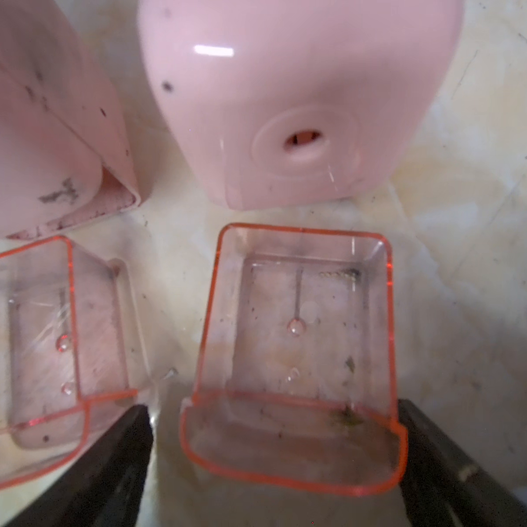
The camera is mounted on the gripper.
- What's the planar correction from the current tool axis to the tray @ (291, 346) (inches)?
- Adjust 0.3 inches to the right and 0.5 inches up.
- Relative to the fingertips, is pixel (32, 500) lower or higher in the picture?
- Pixel (32, 500) is lower in the picture.
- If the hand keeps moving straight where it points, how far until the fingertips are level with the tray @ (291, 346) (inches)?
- Approx. 0.9 inches.
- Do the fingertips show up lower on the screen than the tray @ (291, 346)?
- Yes.
